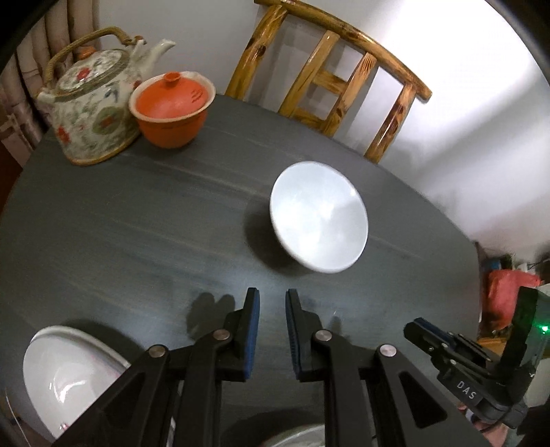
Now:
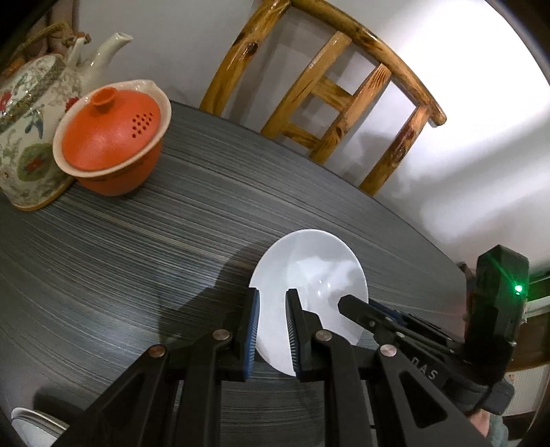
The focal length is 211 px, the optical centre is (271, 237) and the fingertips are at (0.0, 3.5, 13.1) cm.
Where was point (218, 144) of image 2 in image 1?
[244, 118]
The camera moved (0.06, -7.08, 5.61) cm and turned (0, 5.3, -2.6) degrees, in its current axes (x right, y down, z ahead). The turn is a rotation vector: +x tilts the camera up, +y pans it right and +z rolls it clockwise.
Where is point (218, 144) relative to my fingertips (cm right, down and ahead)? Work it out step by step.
Same point in image 1: (244, 118)
Lens distortion: too large to triangulate
Estimated depth ≈ 20.0 cm
Right of the camera ≈ -5.5 cm
Down from the camera ≈ -9.7 cm
From the fingertips = (right, down, depth) − fingertips = (-5.5, -9.7, 20.0) − (0.0, 3.5, 13.1) = (-5.5, -13.2, 6.9) cm
Between the fingers? no
